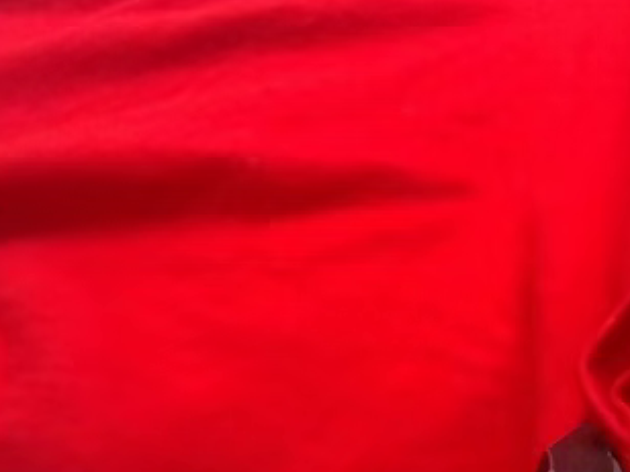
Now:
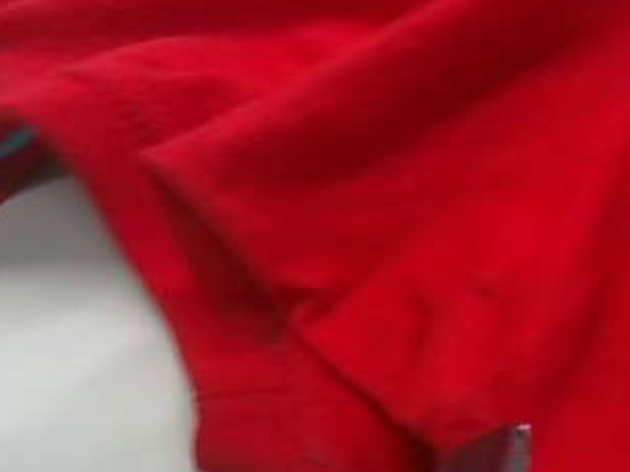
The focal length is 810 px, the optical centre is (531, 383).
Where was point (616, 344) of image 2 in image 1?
out of view
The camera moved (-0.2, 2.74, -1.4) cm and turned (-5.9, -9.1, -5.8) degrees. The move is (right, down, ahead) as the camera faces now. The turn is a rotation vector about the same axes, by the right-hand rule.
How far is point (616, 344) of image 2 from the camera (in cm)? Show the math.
Match in image 1: out of view, so can't triangulate
Depth by eye ≈ 13.7 cm
